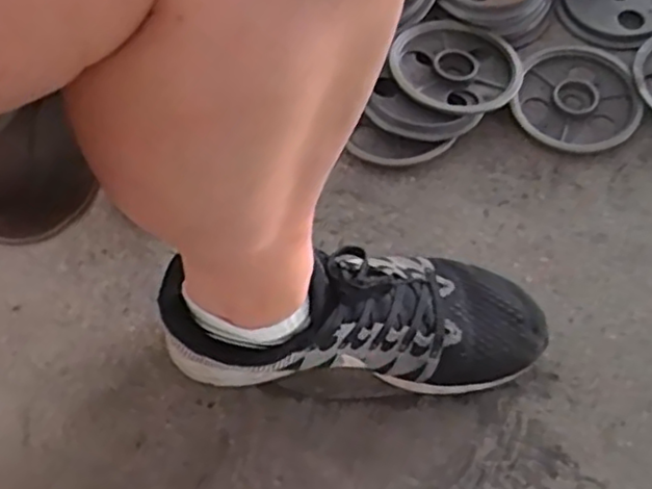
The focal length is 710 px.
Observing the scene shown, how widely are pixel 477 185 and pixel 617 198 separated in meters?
0.126

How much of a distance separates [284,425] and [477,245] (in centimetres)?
22.4

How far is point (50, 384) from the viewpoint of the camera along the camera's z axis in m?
0.584

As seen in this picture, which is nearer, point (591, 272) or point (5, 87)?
point (5, 87)

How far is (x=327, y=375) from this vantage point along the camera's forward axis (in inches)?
22.29

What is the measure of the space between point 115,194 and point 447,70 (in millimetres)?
453

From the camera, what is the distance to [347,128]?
1.015 feet

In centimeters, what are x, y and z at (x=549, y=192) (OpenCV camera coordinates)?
(20.2, -4.7, 63.0)

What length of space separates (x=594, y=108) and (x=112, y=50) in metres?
0.557

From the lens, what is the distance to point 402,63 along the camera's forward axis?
2.264 ft

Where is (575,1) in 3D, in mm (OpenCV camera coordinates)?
(256, -249, 720)

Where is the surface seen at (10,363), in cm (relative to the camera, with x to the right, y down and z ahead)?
(-25.8, 9.8, 59.9)

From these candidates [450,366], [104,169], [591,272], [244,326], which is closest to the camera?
[104,169]

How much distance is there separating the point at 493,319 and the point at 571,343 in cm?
8.8

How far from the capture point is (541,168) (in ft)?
2.098

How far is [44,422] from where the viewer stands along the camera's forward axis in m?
0.570

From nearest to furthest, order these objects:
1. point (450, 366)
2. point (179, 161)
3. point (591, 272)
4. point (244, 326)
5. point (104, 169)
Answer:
point (179, 161), point (104, 169), point (244, 326), point (450, 366), point (591, 272)

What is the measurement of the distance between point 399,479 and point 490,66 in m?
0.399

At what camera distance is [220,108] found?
0.226 metres

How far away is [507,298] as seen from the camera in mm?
529

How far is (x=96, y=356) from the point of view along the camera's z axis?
590mm

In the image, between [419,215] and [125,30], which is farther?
[419,215]

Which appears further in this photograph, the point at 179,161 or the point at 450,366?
the point at 450,366
